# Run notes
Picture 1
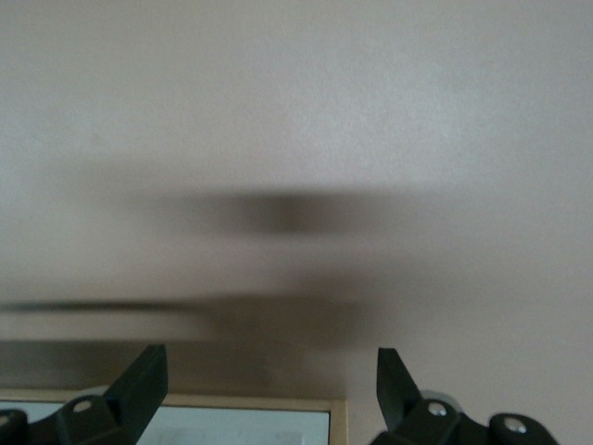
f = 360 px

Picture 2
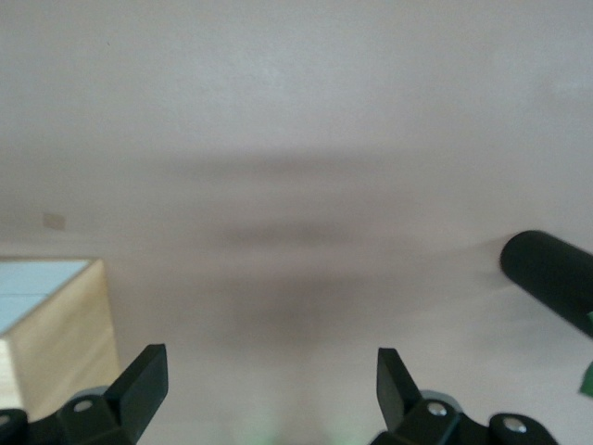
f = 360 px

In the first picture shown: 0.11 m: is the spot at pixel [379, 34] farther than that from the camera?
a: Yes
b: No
a
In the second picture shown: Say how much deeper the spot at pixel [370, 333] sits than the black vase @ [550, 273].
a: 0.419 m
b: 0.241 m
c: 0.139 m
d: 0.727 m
c
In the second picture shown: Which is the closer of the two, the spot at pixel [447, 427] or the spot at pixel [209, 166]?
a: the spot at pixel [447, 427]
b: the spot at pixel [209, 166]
a
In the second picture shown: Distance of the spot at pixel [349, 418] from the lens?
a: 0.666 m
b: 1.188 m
a
